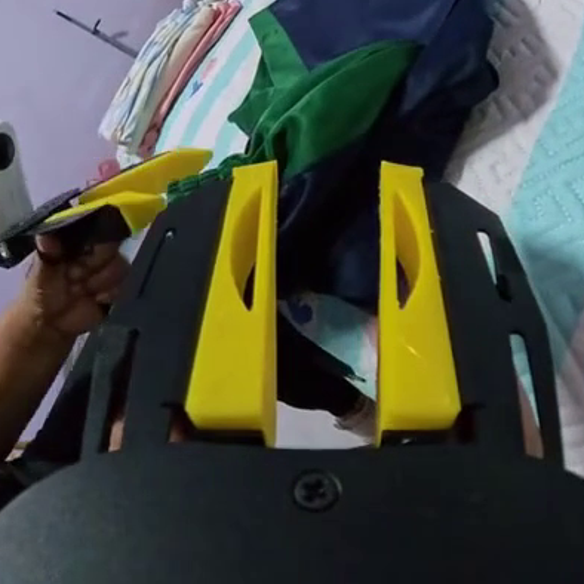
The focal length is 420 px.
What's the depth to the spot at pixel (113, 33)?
2.06 m

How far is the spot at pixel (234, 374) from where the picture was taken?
0.07 m

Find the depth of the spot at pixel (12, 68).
1.90 m

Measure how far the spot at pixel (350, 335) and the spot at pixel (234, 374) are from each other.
0.22 m

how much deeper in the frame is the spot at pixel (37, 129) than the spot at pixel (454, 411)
2.05 m

